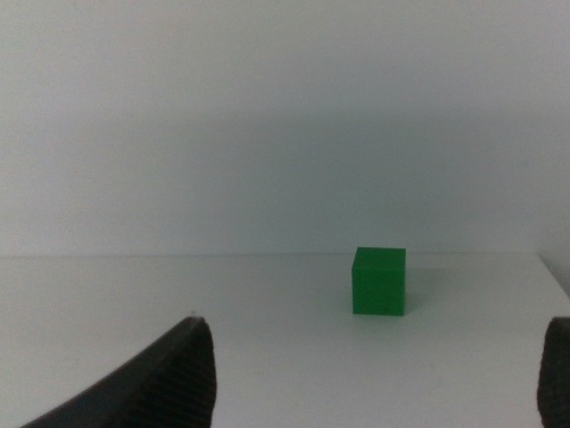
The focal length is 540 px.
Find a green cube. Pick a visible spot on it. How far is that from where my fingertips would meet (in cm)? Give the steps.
Where the fingertips would meet: pixel (375, 361), depth ~ 11.9 cm
Green cube: pixel (380, 262), depth ~ 53.9 cm
Forward = object depth - fingertip depth = 53.9 - 11.9 = 42.0 cm
Right of the fingertips ~ 3.1 cm
Down from the fingertips ~ 1.3 cm
Straight-line distance = sqrt(forward**2 + right**2 + down**2) = sqrt(42.0**2 + 3.1**2 + 1.3**2) = 42.1 cm
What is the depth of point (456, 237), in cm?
66.8
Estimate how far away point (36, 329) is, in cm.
52.1
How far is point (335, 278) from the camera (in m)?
0.61
